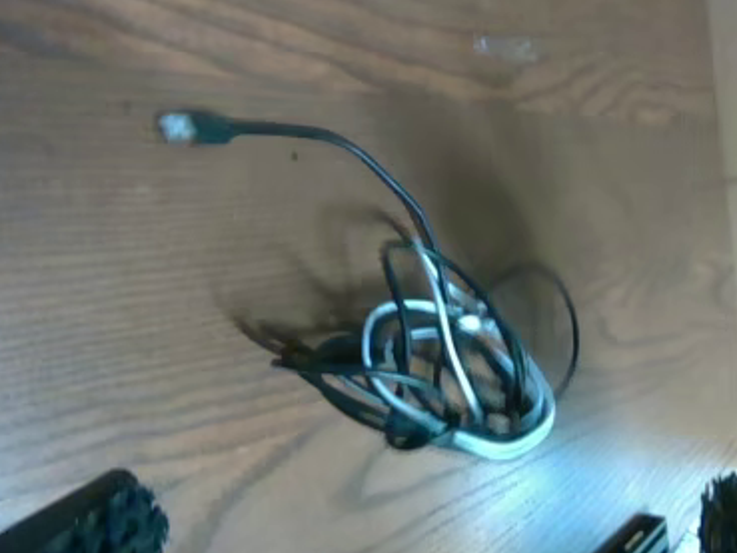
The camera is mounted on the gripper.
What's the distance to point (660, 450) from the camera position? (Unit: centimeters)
64.1 cm.
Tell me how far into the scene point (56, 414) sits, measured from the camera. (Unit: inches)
10.3 in.
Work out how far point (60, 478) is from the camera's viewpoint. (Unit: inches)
10.3 in.
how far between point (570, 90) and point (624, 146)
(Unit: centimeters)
10.8 cm.
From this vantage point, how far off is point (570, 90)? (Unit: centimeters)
55.5 cm.
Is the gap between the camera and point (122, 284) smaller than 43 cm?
Yes.
